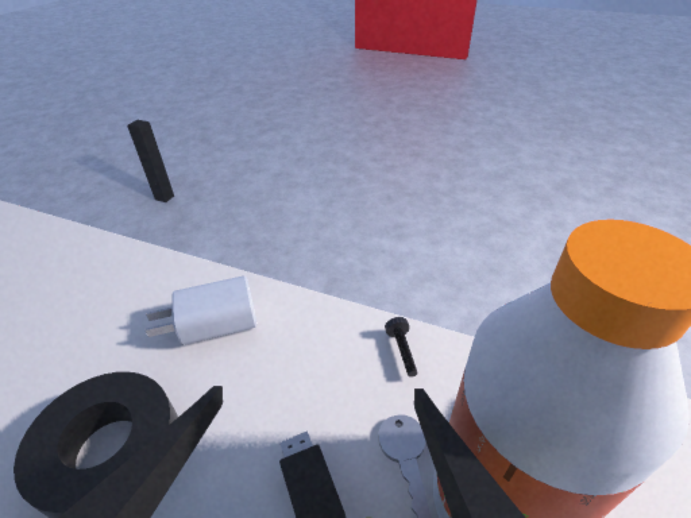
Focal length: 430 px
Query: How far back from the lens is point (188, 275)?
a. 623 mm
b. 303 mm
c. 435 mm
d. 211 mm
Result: b
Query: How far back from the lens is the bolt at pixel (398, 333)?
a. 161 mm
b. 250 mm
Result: b
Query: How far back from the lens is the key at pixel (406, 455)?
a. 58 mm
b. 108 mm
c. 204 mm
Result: c
